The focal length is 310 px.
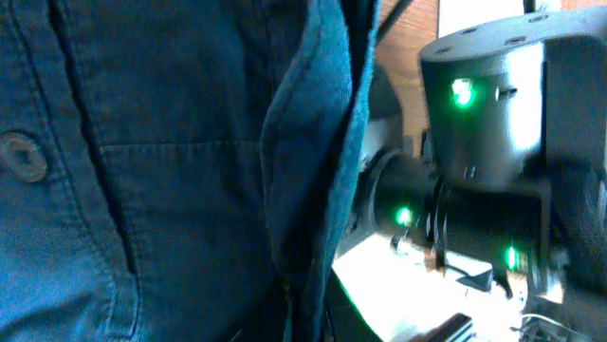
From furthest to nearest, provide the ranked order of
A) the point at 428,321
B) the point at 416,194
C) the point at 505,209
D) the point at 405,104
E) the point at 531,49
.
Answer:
the point at 428,321
the point at 405,104
the point at 416,194
the point at 505,209
the point at 531,49

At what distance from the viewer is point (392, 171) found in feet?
0.632

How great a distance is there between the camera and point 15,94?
0.463 ft

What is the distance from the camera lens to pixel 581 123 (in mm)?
103

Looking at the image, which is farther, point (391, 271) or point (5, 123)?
point (391, 271)

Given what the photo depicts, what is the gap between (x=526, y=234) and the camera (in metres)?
0.131

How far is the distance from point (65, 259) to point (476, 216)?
20.1cm

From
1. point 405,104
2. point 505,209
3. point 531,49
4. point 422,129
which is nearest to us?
point 531,49

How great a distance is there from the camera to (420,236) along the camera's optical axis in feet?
0.560

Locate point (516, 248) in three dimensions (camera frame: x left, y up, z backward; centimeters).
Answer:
(-9.3, -3.4, -13.4)

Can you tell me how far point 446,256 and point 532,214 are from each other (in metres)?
0.050

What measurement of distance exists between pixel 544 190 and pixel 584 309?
0.164ft

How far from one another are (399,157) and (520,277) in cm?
9.4

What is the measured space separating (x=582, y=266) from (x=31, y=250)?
24.4 centimetres

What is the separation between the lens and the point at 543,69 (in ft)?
0.335

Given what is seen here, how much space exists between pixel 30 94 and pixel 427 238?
21.0cm

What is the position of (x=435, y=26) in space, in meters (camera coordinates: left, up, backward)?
(-0.187, 0.210, -0.441)

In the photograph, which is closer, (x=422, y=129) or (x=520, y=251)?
(x=520, y=251)

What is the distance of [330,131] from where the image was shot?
0.267 feet

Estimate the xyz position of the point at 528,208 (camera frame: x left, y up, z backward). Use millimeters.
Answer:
(-93, -15, -127)

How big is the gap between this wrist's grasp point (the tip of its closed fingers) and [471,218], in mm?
93

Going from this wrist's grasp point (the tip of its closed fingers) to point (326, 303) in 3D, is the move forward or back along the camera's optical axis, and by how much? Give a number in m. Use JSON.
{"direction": "back", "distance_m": 0.027}

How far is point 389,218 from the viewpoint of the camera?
0.186m

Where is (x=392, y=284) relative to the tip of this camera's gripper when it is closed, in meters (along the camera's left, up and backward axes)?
(-0.119, -0.121, -0.327)

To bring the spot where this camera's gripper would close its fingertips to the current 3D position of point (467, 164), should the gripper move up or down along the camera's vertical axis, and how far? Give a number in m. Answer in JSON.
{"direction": "up", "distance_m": 0.036}

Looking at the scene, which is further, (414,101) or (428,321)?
(428,321)

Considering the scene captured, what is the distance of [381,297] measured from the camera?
0.411m
